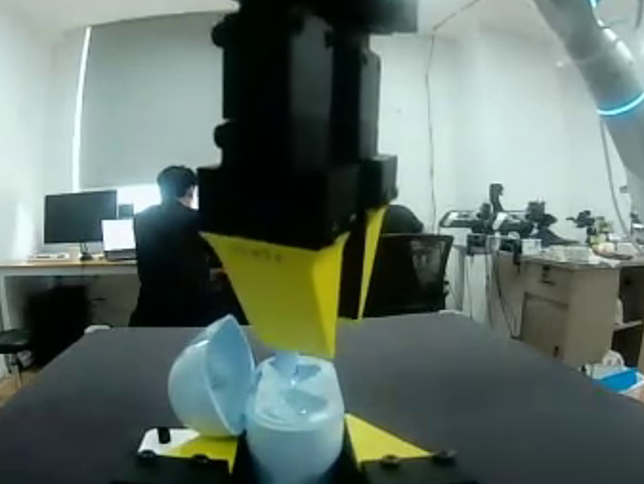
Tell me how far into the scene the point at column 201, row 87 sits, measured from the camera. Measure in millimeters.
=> Roughly 2577 millimeters from the viewpoint.
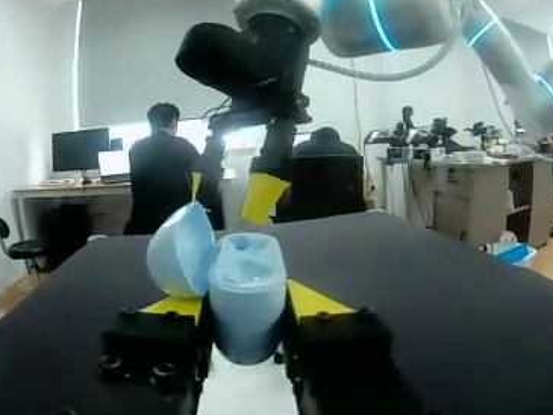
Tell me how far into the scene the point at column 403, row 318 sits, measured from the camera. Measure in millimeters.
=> Roughly 297 millimeters from the viewpoint.
